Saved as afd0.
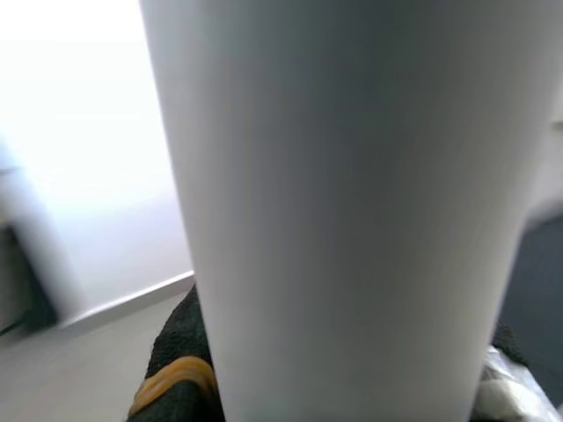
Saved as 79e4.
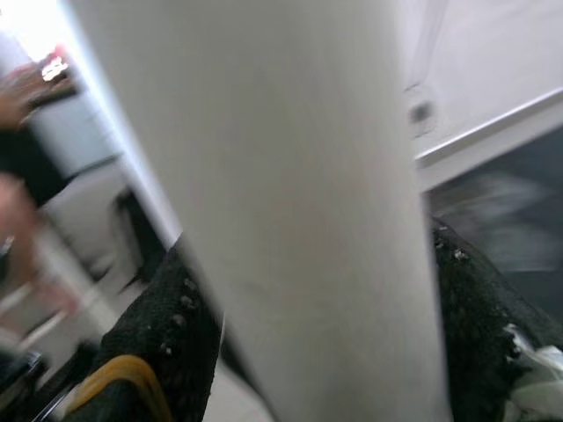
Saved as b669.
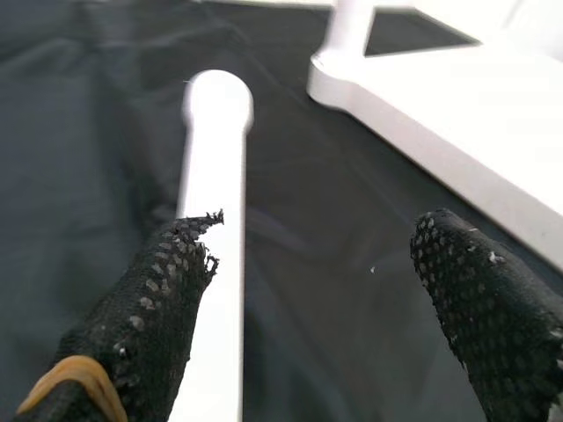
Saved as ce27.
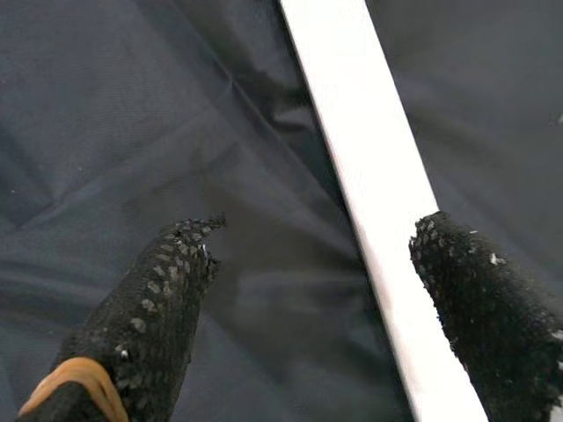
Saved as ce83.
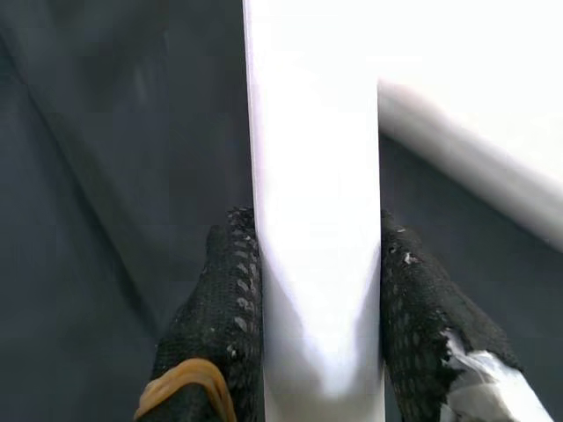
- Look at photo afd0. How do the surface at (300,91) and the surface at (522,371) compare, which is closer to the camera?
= surface at (300,91)
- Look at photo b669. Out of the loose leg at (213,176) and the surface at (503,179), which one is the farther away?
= surface at (503,179)
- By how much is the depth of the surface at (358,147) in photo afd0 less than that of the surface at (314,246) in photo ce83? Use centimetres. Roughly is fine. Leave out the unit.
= 3
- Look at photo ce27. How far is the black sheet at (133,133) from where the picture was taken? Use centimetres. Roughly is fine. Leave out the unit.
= 17
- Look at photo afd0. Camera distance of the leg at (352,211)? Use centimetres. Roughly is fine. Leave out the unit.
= 5
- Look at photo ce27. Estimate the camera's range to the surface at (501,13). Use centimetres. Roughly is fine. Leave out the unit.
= 17
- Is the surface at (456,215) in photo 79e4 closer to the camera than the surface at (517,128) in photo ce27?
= No
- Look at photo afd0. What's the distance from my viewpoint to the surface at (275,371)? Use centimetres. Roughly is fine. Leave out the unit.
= 6
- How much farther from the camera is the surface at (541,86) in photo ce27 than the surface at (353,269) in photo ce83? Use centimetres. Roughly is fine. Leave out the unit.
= 10
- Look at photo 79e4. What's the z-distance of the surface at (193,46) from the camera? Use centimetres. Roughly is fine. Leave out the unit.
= 4
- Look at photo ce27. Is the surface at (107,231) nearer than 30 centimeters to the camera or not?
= Yes
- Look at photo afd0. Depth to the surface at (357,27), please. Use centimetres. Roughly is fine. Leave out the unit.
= 4
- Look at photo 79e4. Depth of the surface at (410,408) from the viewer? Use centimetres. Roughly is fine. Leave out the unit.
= 6
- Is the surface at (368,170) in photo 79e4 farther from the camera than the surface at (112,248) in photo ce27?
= No
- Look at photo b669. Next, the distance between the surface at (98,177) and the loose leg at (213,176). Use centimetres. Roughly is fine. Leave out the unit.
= 10
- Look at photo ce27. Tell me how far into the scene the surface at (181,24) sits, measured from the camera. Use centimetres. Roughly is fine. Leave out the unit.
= 16
